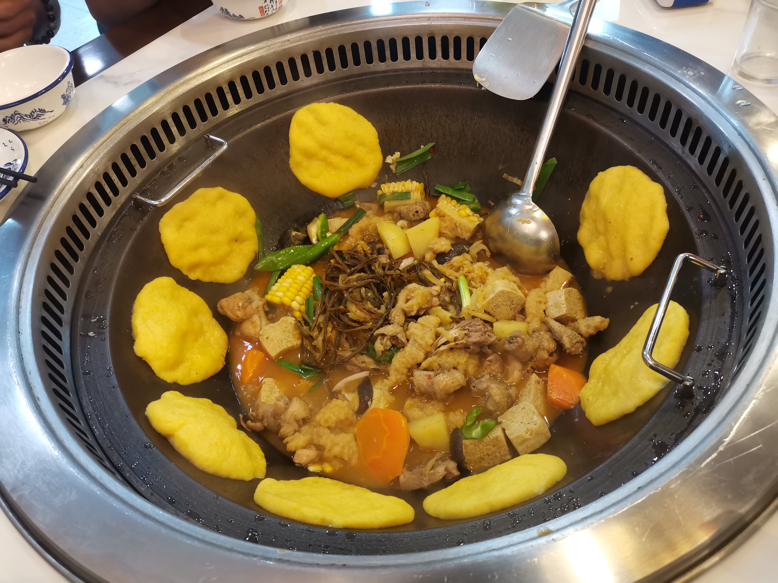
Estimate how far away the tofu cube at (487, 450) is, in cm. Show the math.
Edges: (464, 455), (506, 441)
True size ≈ 4.3 cm
Size in the image = √((506 - 464)² + (455 - 441)²) = 44 px
Focal length ≈ 580 px
Depth = focal length · true size / size in the image = 580 · 4.3 / 44 = 56.7 cm
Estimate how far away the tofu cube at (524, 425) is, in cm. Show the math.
Edges: (512, 406), (539, 447)
True size ≈ 4.8 cm
Size in the image = √((539 - 512)² + (447 - 406)²) = 49 px
Depth = focal length · true size / size in the image = 580 · 4.8 / 49 = 56.8 cm
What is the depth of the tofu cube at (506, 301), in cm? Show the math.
Edges: (484, 298), (525, 298)
True size ≈ 4.7 cm
Size in the image = 525 - 484 = 41 px
Depth = focal length · true size / size in the image = 580 · 4.7 / 41 = 66.5 cm
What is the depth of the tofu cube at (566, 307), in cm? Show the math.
Edges: (545, 309), (585, 309)
True size ≈ 4.6 cm
Size in the image = 585 - 545 = 40 px
Depth = focal length · true size / size in the image = 580 · 4.6 / 40 = 66.7 cm
